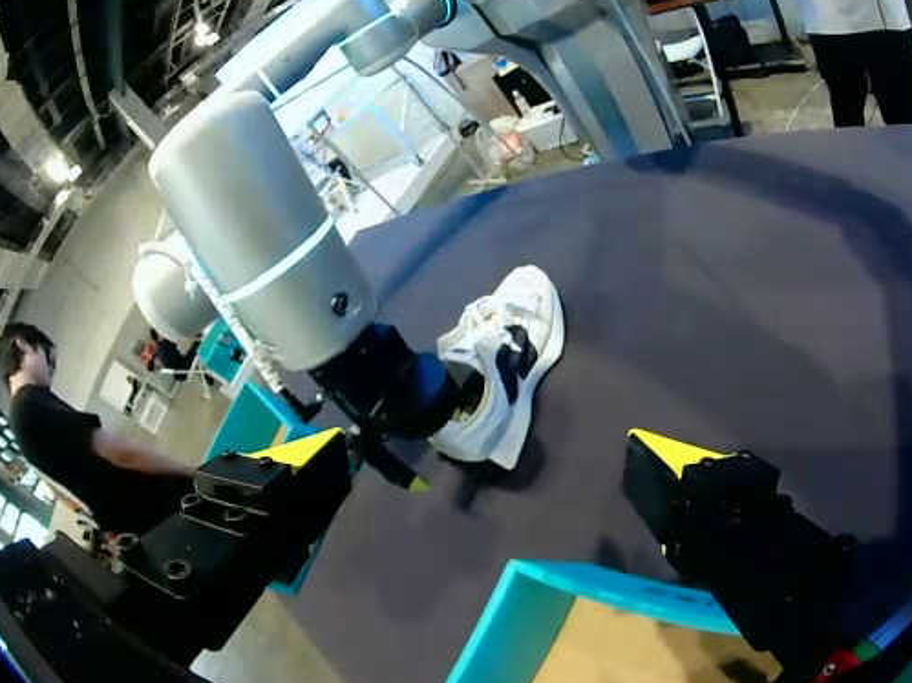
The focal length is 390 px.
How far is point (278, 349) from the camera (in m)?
0.24
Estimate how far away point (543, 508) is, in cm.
36.5
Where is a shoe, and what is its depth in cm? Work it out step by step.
Position in the image: (510, 335)
Opposite edges: (438, 340), (538, 381)
Size in the image = √((538 − 438)² + (381 − 340)²) = 108 px
True size ≈ 13.2 cm
Distance from the camera = focal length × true size ÷ size in the image = 390 × 13.2 ÷ 108 = 47.7 cm
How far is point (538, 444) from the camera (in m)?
0.42
